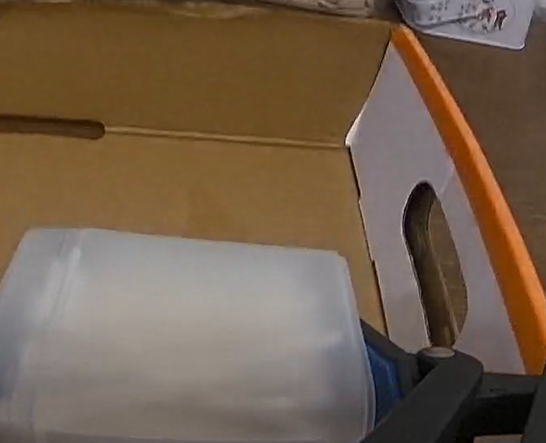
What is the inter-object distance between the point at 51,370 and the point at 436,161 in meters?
0.15

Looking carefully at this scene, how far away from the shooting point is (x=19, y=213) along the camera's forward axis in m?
0.24

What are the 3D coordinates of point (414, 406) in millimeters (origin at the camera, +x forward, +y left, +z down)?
(80, -20, 26)

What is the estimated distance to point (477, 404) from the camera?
0.09m

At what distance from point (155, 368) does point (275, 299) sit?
29mm

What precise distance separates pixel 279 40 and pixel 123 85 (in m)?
0.08

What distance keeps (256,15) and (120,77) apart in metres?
0.07

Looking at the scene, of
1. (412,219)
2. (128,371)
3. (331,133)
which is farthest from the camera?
(331,133)

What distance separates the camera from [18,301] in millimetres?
111

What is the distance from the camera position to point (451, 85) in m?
0.38

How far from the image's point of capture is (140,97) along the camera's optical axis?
27.7 centimetres

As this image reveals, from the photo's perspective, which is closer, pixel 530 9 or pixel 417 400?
pixel 417 400

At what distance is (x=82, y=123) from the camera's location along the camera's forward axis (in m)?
0.29

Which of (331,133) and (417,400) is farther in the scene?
(331,133)

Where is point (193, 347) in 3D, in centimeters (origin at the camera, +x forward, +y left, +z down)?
(10.9, 1.4, 2.3)

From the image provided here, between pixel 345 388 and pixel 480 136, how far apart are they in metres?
0.27

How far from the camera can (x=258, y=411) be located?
0.10 m

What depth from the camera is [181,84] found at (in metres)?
0.27

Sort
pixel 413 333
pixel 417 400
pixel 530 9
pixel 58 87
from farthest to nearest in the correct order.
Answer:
1. pixel 530 9
2. pixel 58 87
3. pixel 413 333
4. pixel 417 400

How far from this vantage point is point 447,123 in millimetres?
203

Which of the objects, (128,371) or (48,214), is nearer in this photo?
(128,371)

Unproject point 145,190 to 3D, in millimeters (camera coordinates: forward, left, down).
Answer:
(261, 56, -13)

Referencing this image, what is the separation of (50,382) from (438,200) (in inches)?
5.76
